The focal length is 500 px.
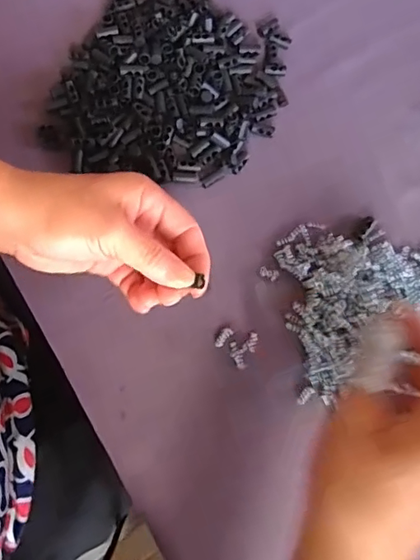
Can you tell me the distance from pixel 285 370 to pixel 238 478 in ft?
0.254

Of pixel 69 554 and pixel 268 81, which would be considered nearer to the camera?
pixel 268 81

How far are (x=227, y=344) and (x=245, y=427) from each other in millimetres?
55

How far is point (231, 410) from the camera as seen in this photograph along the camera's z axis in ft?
1.242

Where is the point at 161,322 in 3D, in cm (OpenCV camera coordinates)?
(-3.7, 2.7, 37.5)

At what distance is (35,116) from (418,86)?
314 millimetres

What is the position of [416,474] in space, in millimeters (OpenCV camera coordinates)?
(90, 83, 271)

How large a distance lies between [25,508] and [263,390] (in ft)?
0.713

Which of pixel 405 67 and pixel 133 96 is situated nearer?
pixel 133 96

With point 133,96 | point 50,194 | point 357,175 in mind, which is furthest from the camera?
point 357,175

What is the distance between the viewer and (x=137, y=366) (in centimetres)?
37.2

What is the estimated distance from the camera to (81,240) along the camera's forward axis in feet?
0.894

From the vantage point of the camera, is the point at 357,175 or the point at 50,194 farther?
the point at 357,175

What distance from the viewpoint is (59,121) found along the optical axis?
36.0 cm

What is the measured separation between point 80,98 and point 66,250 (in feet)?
0.475

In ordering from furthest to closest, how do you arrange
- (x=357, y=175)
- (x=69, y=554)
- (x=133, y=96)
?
(x=69, y=554) > (x=357, y=175) > (x=133, y=96)

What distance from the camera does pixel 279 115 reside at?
1.283 feet

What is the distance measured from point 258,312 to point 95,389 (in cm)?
12.9

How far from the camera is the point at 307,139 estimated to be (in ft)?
1.300

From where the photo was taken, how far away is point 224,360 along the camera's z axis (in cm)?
37.7

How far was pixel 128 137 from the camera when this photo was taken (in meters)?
0.365

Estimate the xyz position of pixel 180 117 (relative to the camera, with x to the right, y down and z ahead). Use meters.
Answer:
(-0.023, -0.128, 0.373)

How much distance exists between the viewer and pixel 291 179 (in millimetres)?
393
